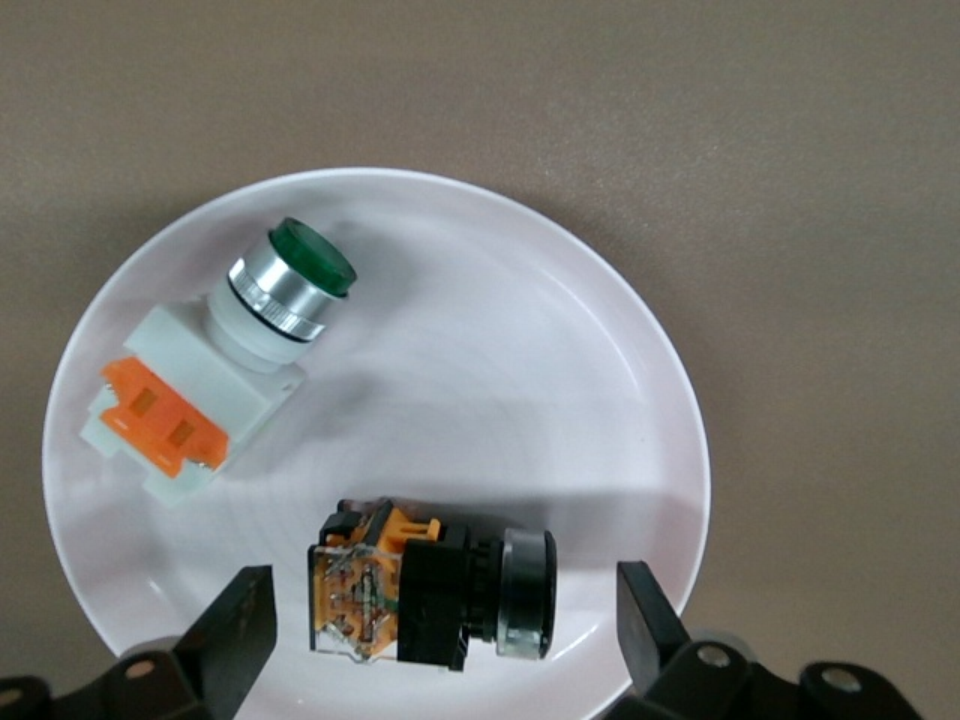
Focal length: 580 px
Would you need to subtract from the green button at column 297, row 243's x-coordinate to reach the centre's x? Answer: No
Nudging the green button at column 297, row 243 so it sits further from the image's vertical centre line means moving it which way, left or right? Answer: Left
